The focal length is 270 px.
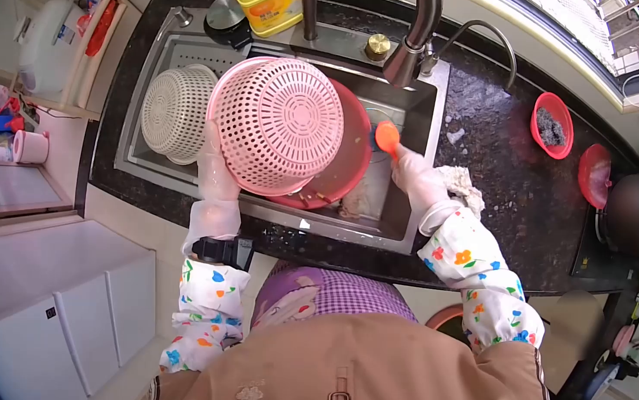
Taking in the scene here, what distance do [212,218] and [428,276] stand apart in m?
0.452

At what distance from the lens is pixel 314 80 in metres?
0.381

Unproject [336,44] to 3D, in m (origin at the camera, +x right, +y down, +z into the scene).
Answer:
(0.032, -0.331, 0.499)

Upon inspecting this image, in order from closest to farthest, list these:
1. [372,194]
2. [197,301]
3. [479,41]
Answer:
[197,301], [479,41], [372,194]

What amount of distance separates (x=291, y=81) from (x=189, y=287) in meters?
0.336

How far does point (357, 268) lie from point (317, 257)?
0.287 ft

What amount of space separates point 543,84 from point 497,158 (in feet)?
0.915

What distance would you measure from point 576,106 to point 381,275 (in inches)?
29.73

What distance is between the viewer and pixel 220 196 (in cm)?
37.6

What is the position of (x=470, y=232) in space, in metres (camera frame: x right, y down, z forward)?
(0.221, 0.052, 0.346)

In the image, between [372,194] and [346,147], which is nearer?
[346,147]

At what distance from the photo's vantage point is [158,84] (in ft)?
1.560

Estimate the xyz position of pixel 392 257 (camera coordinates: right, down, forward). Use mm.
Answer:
(152, 124, 538)

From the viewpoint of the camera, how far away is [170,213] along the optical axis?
0.544m

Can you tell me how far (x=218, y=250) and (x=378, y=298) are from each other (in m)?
0.257

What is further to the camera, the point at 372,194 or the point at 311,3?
the point at 372,194

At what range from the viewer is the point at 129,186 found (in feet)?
1.750

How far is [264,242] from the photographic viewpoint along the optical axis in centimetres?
53.8

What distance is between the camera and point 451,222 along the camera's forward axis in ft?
1.171

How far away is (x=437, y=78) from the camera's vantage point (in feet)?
1.659

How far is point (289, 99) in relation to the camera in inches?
14.18

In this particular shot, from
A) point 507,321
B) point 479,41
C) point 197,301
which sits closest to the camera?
point 507,321

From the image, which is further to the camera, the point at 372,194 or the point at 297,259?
the point at 372,194
